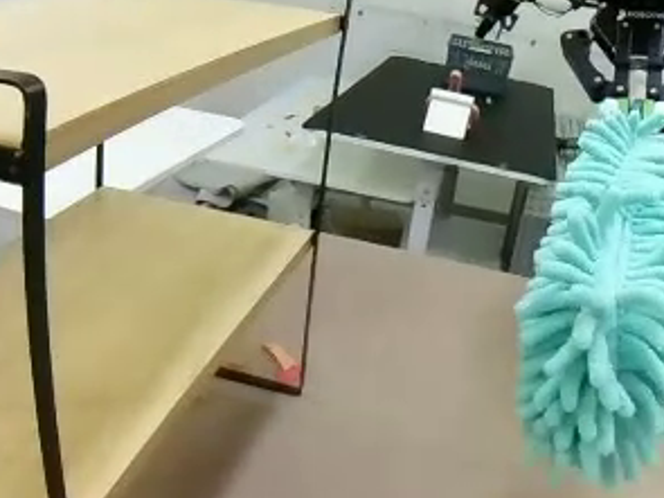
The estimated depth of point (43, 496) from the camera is 35.3 cm.
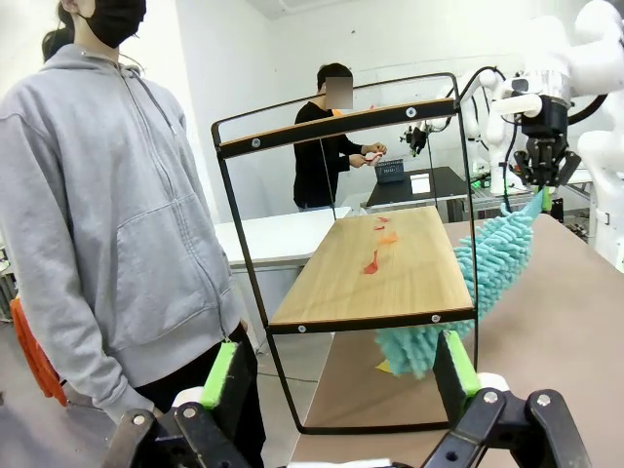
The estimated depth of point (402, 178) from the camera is 252.6 cm.
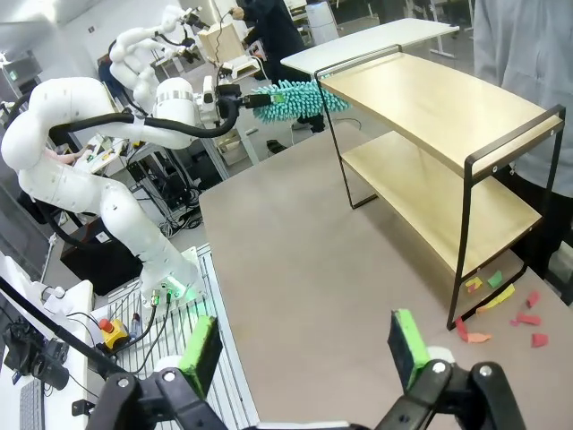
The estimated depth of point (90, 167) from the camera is 208.3 cm.
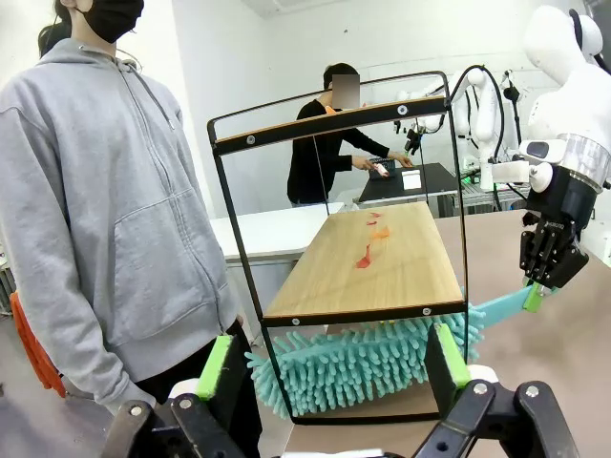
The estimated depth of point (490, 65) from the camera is 285.2 cm.
